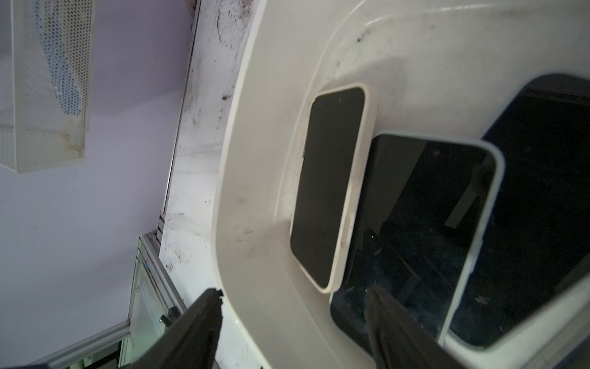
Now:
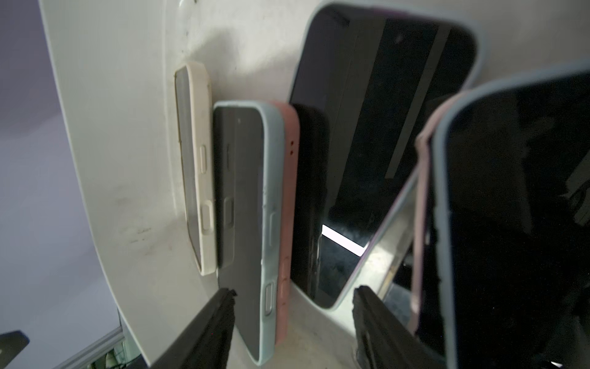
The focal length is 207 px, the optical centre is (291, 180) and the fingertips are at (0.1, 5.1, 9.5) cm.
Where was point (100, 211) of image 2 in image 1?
[226, 206]
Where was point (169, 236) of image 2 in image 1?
[266, 242]
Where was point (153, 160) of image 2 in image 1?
[274, 168]
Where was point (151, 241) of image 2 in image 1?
[252, 243]
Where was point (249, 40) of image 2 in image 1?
[420, 84]
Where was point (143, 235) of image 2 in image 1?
[247, 236]
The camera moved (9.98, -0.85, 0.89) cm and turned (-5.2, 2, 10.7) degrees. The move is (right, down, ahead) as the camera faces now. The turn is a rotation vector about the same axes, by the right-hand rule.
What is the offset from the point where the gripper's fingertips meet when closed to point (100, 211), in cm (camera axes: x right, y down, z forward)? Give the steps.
Same point in image 1: (226, 206)
Lens distortion: small
Without the rotation = (226, 206) rotated by (5.2, -2, -10.7) degrees = (223, 200)
Disparity in x = 223 - 100 = 123 px
Pixels from centre = 223 - 291 = -68 px
Depth = (focal length × move right - pixels from centre × move ahead) / disparity = (207 × 9.98 - (-68) × 0.89) / 123 = (2065.86 - (-60.52)) / 123 = 2126.38 / 123 = 17.3 cm
Right of the camera ≈ -16.0 cm
Down from the camera ≈ 2.4 cm
From the fingertips = (right, down, depth) - fingertips = (-16.0, 2.4, 17.3) - (0.1, 5.1, 9.5) = (-16.1, -2.7, 7.8) cm
Between the fingers? no
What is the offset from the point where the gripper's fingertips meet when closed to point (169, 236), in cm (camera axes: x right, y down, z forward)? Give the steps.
Same point in image 1: (266, 242)
Lens distortion: small
Without the rotation = (266, 242) rotated by (5.2, -2, -10.7) degrees = (269, 226)
Disparity in x = 269 - 169 = 100 px
Pixels from centre = 269 - 291 = -22 px
Depth = (focal length × move right - pixels from centre × move ahead) / disparity = (207 × 9.98 - (-22) × 0.89) / 100 = (2065.86 - (-19.58)) / 100 = 2085.44 / 100 = 20.9 cm
Right of the camera ≈ -12.3 cm
Down from the camera ≈ 5.3 cm
From the fingertips = (right, down, depth) - fingertips = (-12.3, 5.3, 20.9) - (0.1, 5.1, 9.5) = (-12.4, 0.2, 11.4) cm
Between the fingers? no
